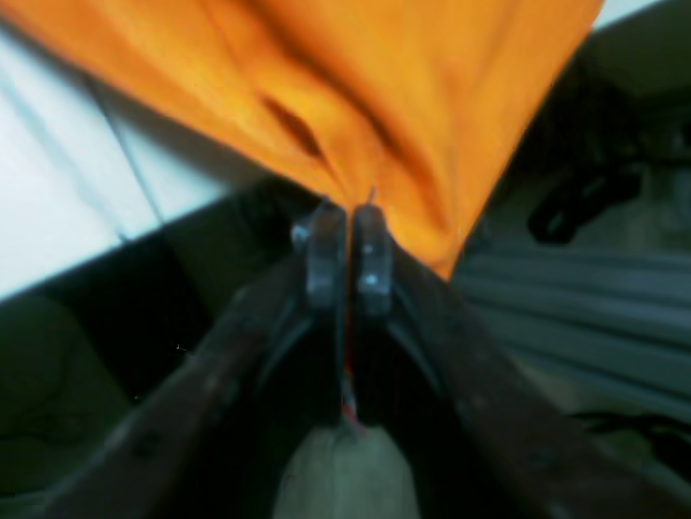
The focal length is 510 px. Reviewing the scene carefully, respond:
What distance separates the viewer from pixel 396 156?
0.135m

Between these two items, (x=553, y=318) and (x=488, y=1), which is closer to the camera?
(x=488, y=1)

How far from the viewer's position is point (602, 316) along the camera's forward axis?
0.267 meters

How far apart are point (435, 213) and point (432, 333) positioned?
0.221 feet

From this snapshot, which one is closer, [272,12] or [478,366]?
[478,366]

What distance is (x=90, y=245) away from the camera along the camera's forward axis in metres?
0.118

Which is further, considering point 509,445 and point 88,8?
point 88,8

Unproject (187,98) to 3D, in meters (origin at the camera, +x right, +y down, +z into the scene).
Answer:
(-0.035, -0.036, 0.116)

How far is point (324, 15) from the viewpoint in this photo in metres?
0.122

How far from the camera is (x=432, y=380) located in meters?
0.072

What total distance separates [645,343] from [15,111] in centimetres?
27.5

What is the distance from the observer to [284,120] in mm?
125

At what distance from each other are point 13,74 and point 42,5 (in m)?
0.016

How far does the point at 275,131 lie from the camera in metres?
0.123

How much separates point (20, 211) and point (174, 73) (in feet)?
0.149

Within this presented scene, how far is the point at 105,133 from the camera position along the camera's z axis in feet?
0.385

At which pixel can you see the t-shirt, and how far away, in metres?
[343, 60], 0.125 metres

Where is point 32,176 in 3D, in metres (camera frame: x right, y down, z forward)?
(-0.069, -0.018, 0.112)
